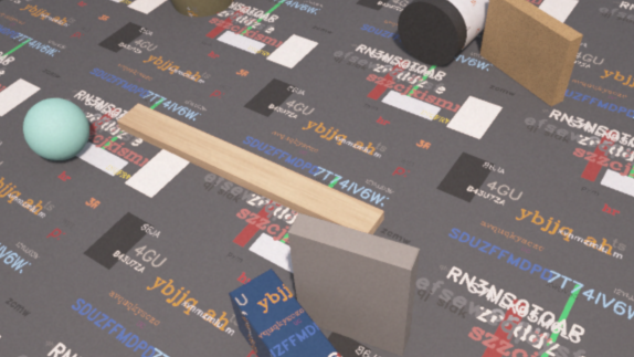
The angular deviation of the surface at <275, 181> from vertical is 90°.
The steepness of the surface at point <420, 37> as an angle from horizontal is 90°.
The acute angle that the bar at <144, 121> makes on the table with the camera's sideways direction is 33°.
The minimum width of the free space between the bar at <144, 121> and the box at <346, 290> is 6.0 cm.
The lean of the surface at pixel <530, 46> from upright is 0°.
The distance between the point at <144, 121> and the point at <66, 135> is 6.8 cm.
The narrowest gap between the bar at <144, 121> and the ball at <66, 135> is 2.5 cm.
